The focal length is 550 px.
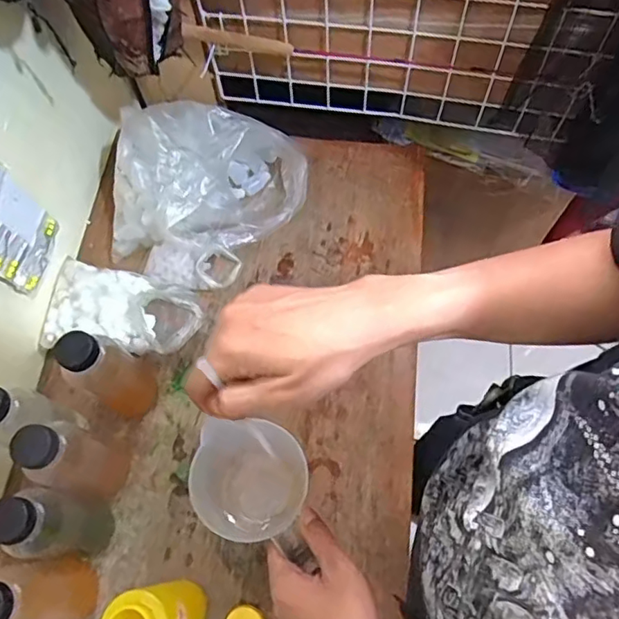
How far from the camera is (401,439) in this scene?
27.51 inches

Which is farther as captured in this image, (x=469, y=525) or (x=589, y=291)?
(x=589, y=291)

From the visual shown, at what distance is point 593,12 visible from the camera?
2.175 feet

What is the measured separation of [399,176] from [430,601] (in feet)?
1.98

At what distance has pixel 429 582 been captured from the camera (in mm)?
419

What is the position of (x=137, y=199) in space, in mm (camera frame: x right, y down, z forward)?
(-238, -152, 767)

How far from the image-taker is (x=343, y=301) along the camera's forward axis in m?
0.35

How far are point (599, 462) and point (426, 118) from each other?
704 mm

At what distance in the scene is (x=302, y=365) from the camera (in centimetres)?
33.3

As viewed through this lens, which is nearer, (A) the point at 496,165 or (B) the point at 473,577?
(B) the point at 473,577

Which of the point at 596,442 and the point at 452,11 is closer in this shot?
the point at 596,442

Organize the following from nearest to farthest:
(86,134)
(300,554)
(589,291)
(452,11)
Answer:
(589,291) < (300,554) < (452,11) < (86,134)

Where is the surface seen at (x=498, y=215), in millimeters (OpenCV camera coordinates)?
(362, -179, 1059)

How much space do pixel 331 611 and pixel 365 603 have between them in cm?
2.6

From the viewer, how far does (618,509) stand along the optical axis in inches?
10.52

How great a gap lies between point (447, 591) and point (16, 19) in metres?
0.71

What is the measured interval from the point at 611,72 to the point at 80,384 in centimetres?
75.1

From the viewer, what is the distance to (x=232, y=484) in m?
0.58

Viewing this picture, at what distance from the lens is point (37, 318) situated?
71.9 cm

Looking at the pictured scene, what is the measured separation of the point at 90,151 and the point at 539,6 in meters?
0.64

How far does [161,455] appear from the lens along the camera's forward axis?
0.69 metres

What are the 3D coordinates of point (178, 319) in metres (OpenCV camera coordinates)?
(-0.182, 0.014, 0.770)

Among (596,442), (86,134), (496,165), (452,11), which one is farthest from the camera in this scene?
(496,165)
